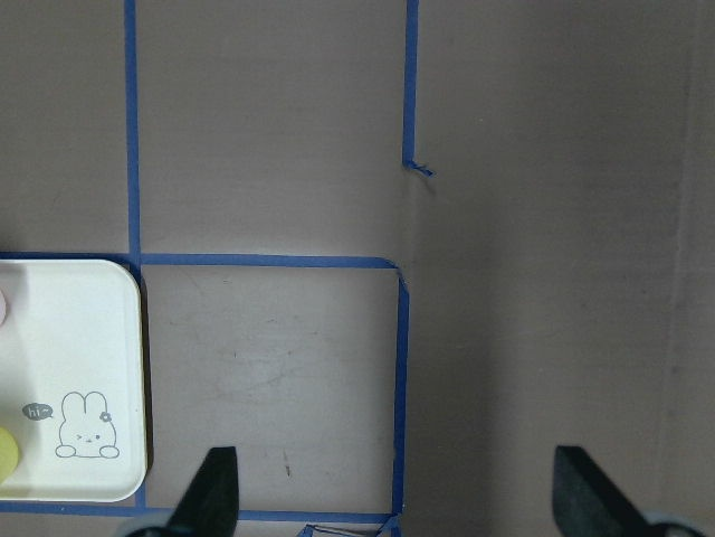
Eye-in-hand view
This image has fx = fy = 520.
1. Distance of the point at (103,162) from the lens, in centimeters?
45.4 cm
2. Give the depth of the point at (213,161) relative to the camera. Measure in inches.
17.8 in
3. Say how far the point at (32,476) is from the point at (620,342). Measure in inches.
21.9 in
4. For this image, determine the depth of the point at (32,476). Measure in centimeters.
48.3 cm
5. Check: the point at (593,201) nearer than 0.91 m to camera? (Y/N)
Y
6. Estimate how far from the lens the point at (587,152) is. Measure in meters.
0.447 m
